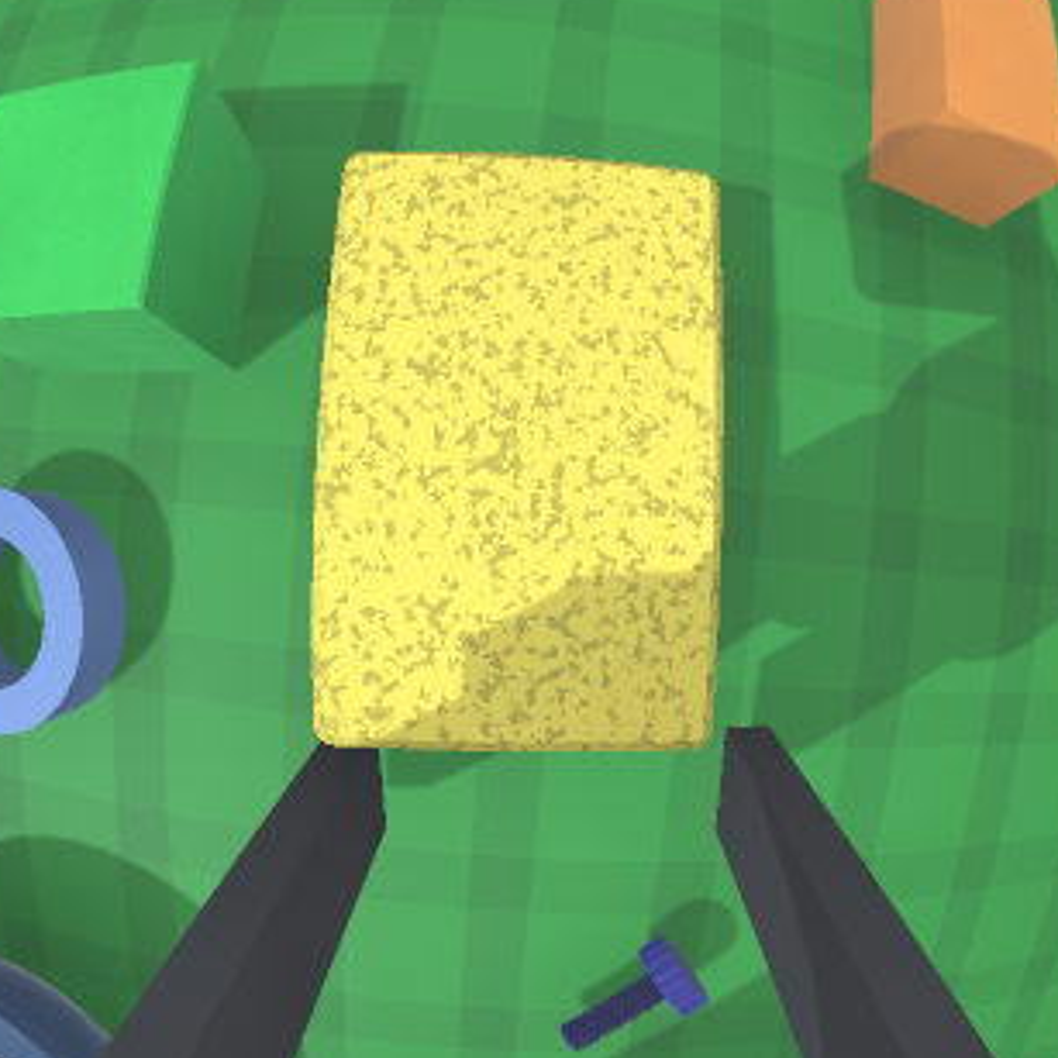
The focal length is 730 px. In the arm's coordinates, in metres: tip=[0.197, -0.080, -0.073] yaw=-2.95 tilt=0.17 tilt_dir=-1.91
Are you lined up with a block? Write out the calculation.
Block: at (966, 80)
Going straight down, the gripper lands at: (544, 758)
Offset right in the image ≈ 0.086 m
Offset up in the image ≈ 0.145 m
Image right, in the arm's axes = (cos(yaw), sin(yaw)) = (cos(-2.95), sin(-2.95)) = (-0.982, -0.190)
Image up, in the arm's axes = (-sin(yaw), cos(yaw)) = (0.190, -0.982)
Move = offset right × image right + offset up × image up = 0.086 × (-0.982, -0.190) + 0.145 × (0.190, -0.982) = (-0.057, -0.159) m
Target = tip + move = (0.197, -0.080) + (-0.057, -0.159) = (0.140, -0.239) m
Length of the move = √((-0.057)² + (-0.159)²) = 0.169 m
Lined up (within 0.02 m)? 0.169 ≥ 0.02, so no
